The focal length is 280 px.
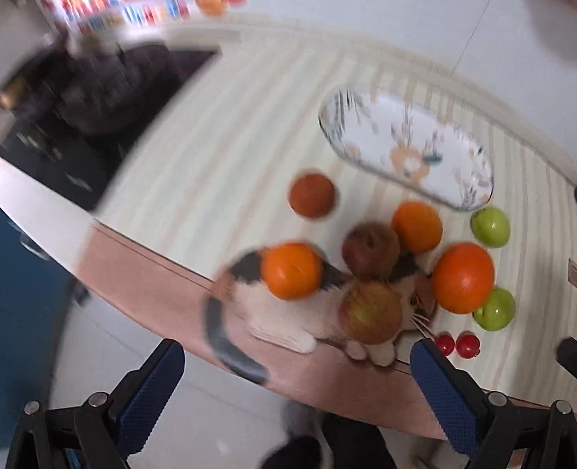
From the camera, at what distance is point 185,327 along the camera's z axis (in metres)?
0.306

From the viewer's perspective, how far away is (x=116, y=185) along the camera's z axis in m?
0.374

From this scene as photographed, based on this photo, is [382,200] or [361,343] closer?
[361,343]

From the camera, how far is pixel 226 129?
0.400 m

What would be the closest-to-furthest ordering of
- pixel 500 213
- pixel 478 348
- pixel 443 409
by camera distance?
pixel 443 409 < pixel 478 348 < pixel 500 213

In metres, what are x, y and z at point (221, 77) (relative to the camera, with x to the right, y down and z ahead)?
(-0.125, -0.295, 0.446)

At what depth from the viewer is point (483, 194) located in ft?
1.101

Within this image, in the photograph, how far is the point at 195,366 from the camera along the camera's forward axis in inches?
38.92

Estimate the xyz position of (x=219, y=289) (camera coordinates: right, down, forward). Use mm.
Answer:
(-83, 65, 321)

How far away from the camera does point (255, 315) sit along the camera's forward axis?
0.310 metres

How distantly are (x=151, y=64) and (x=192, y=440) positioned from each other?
1.298 m

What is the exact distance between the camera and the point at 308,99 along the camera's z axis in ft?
1.378

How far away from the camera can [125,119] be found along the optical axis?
41.3cm

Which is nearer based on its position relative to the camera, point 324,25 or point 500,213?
point 500,213

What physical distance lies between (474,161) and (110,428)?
502 millimetres

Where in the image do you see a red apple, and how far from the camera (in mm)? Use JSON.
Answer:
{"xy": [370, 312], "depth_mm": 254}

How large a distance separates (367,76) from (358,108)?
116mm

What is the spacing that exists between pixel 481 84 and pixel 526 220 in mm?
264
